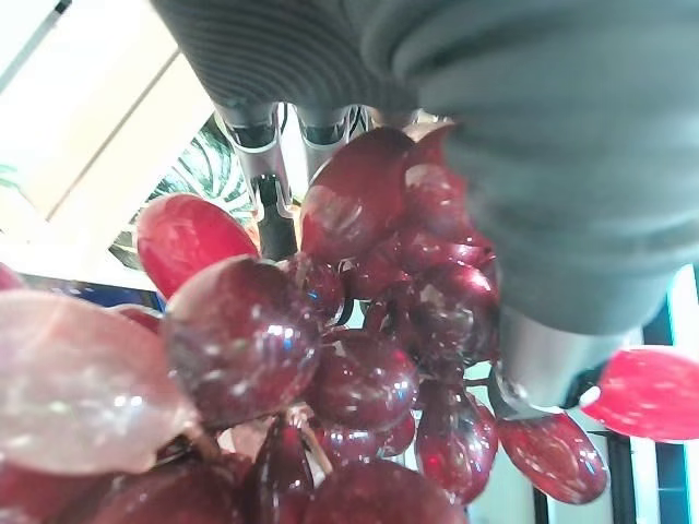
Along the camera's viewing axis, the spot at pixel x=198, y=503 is 6.3 centimetres out.
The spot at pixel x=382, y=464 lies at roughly 7.2 centimetres from the camera.
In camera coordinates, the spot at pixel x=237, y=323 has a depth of 6.2 centimetres.
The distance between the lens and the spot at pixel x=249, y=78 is 6.9 centimetres.
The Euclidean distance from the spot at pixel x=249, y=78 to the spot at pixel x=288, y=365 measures 5.8 centimetres.
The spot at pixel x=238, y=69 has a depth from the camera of 6.7 centimetres.
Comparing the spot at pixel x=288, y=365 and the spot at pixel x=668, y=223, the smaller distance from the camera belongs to the spot at pixel x=668, y=223.
